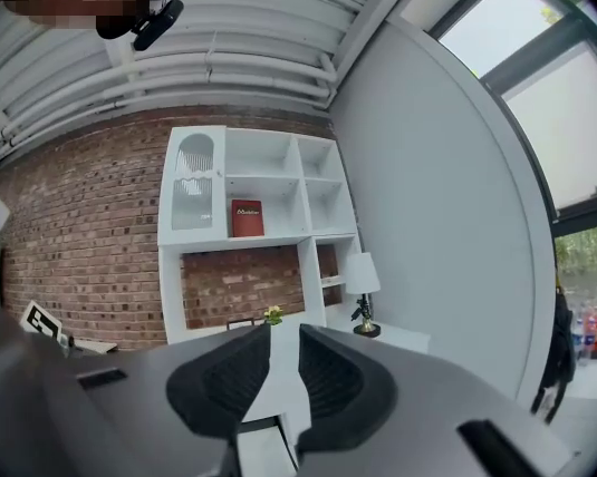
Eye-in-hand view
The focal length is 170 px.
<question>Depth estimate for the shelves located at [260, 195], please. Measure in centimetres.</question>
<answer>102.5 centimetres</answer>
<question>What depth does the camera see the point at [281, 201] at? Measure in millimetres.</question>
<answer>1096 millimetres</answer>
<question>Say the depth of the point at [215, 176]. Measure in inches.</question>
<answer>28.4 inches</answer>
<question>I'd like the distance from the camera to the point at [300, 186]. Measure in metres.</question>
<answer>0.905 metres</answer>
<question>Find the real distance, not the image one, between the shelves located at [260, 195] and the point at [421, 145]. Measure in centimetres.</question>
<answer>102.2 centimetres</answer>
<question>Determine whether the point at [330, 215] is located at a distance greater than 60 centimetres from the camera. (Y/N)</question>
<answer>Y</answer>
